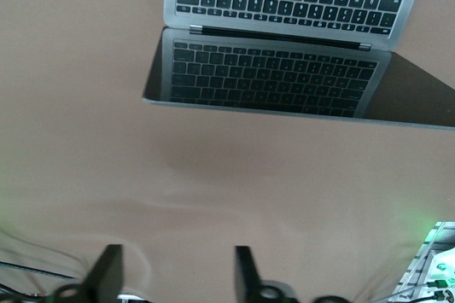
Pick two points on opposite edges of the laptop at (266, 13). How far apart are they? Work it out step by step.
True size ≈ 30.2 cm
Edge pixels: (164, 5), (404, 24)
Size in pixels = √((404 - 164)² + (24 - 5)²) = 241 px
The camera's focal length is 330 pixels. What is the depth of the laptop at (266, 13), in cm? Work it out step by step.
Distance = focal length × true size / size in pixels = 330 × 30.2 / 241 = 41.4 cm
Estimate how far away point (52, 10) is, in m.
0.399
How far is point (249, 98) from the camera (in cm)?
25.7
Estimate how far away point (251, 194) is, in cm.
54.2
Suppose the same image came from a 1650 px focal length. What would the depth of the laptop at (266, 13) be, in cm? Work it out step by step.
Distance = focal length × true size / size in pixels = 1650 × 30.2 / 241 = 206.8 cm
